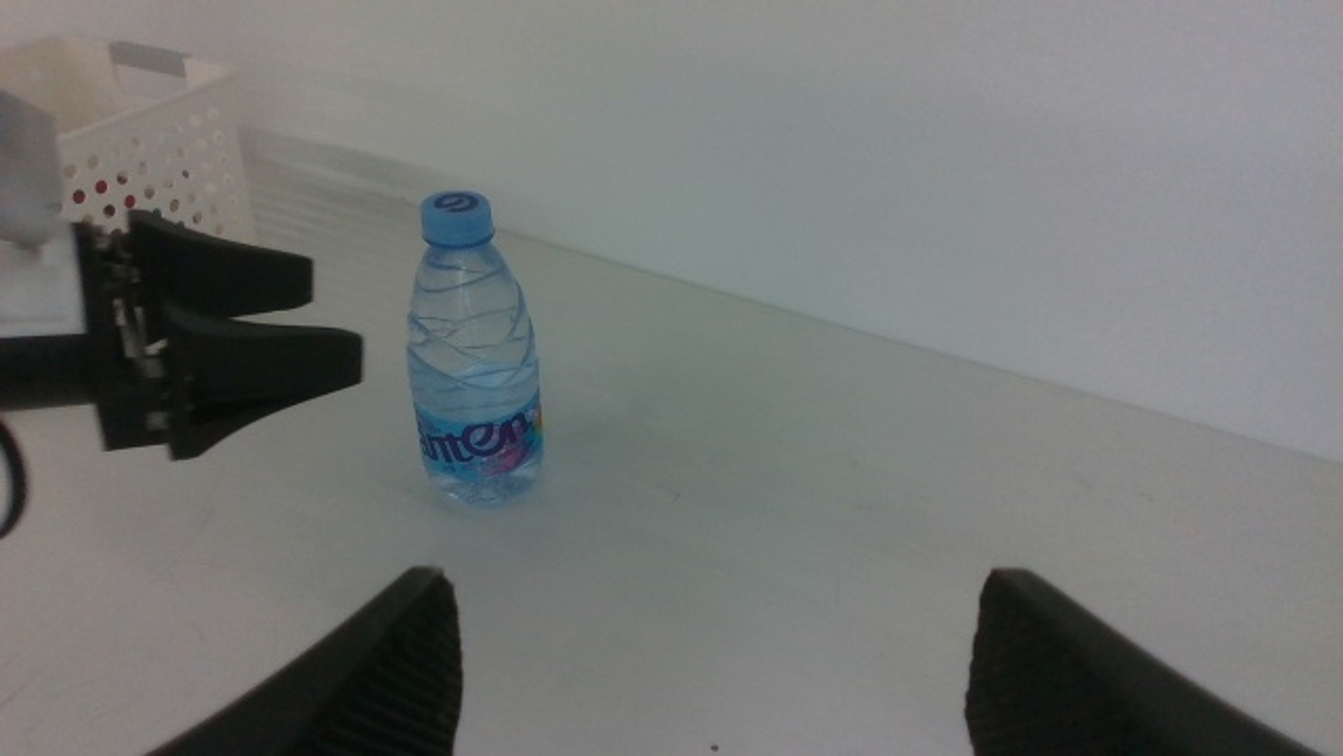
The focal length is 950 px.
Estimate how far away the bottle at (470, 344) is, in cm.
49.5
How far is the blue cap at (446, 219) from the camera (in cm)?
40.7
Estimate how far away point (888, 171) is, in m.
0.592
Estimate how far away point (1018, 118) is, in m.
0.540
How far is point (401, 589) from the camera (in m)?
0.106
